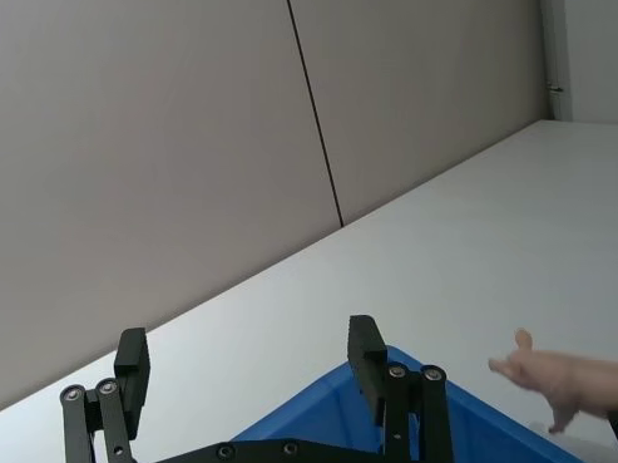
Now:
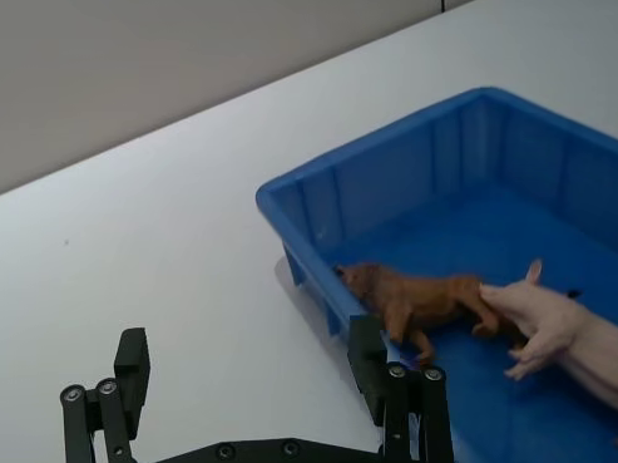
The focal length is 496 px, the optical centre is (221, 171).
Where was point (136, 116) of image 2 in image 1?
[44, 367]
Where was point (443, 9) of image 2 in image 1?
[342, 222]
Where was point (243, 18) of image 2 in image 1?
[153, 255]
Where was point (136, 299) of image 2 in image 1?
out of view
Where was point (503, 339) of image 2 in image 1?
out of view
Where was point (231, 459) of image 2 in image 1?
on the gripper
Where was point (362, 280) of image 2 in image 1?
out of view
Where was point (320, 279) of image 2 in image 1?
out of view
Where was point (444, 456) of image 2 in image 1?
on the gripper
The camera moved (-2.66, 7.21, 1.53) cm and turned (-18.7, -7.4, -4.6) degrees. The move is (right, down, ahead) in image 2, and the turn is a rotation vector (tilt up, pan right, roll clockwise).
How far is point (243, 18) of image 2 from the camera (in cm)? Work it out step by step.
In image 1: (153, 255)
Lens distortion: small
With the camera's turn undone = (153, 255) rotated by (18.7, 7.4, 4.6) degrees = (218, 88)
Parallax in y = 88 - 18 = 70 px
Pixels from centre = 88 - 171 = -83 px
Depth = (focal length * move down - pixels from centre * move ahead) / parallax = (496 * 7.21 - (-83) * 1.53) / 70 = (3576.16 - (-126.99)) / 70 = 3703.15 / 70 = 52.9 cm
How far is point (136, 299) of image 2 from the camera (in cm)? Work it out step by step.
In image 1: out of view, so can't triangulate
Depth ≈ 34.1 cm
